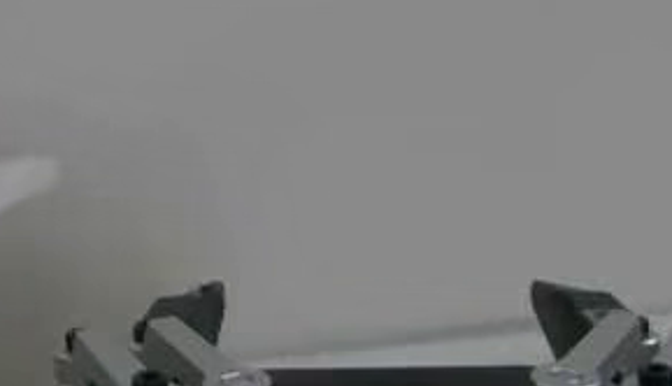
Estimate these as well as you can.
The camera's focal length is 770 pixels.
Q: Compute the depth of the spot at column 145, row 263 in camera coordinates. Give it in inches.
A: 27.2 inches.
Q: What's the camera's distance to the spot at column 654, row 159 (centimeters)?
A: 62.4 centimeters.
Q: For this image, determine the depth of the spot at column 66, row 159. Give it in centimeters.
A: 67.3 centimeters.
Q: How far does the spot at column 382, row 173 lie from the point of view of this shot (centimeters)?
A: 64.9 centimeters.
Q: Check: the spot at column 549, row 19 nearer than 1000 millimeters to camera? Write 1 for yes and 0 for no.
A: 1
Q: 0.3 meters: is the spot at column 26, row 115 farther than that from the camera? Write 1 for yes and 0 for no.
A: 1
